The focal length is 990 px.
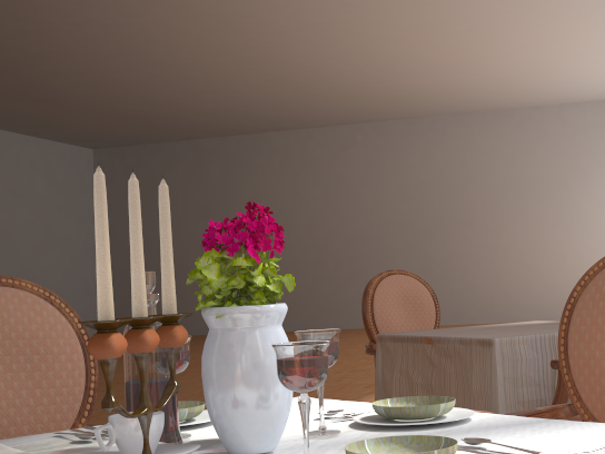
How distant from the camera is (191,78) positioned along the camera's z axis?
1472 cm

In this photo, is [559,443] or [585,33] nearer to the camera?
[559,443]

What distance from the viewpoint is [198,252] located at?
20.4 meters

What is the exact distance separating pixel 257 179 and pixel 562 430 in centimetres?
1889

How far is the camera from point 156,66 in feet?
45.4

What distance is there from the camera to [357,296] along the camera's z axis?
63.0 ft

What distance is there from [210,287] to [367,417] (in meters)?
0.36

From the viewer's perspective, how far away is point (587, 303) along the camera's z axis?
186 centimetres

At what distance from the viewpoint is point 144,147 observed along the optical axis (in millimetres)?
20918

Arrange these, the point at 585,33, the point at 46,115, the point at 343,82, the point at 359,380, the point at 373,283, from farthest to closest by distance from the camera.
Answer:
the point at 46,115, the point at 343,82, the point at 585,33, the point at 359,380, the point at 373,283

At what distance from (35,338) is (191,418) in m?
0.59

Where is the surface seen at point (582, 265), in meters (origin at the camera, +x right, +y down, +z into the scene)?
(5.14, 0.70, 17.76)

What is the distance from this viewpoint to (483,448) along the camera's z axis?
1107 millimetres

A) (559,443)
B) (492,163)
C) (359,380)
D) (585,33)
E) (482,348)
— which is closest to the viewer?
(559,443)

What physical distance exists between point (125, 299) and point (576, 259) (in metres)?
9.32

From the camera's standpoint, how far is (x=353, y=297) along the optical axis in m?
19.2

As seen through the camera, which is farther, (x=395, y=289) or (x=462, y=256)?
(x=462, y=256)

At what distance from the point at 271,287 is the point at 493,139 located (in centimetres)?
1773

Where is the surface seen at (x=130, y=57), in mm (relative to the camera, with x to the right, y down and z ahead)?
(-2236, -2217, 13296)

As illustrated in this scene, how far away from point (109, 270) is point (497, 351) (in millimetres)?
2291

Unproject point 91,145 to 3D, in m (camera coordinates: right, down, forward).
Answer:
(-4.29, -1.66, 20.75)

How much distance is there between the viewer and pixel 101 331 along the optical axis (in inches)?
37.4

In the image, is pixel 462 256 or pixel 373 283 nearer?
pixel 373 283
